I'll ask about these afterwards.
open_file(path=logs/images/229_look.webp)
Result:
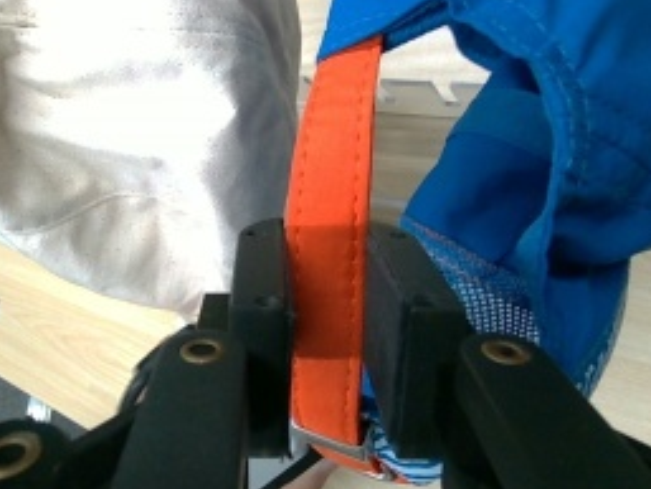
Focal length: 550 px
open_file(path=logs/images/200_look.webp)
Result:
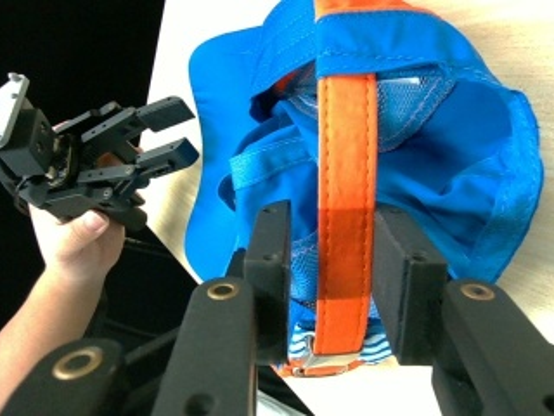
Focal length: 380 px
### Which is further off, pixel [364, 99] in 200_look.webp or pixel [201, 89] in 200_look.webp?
Pixel [201, 89] in 200_look.webp is more distant.

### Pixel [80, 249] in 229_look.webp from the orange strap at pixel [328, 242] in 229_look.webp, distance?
Straight line: 13.8 cm.

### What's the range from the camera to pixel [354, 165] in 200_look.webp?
9.1 cm or so.

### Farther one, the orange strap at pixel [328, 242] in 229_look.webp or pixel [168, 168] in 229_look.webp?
It would be pixel [168, 168] in 229_look.webp.

